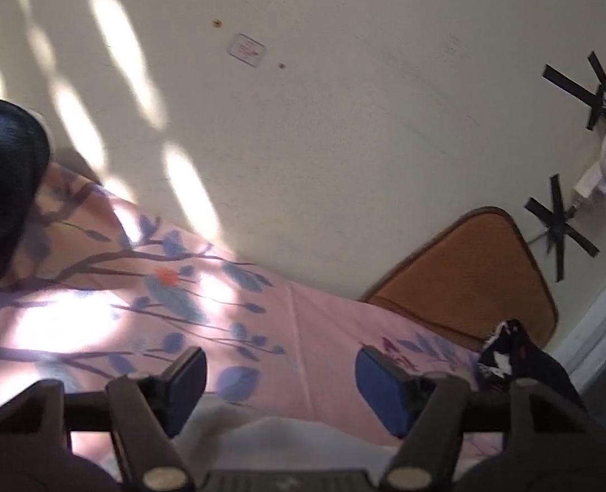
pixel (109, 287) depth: 30.4 centimetres
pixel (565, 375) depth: 51.2 centimetres
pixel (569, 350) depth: 66.3 centimetres
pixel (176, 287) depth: 35.8 centimetres
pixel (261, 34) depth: 36.4 centimetres
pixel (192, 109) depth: 38.9 centimetres
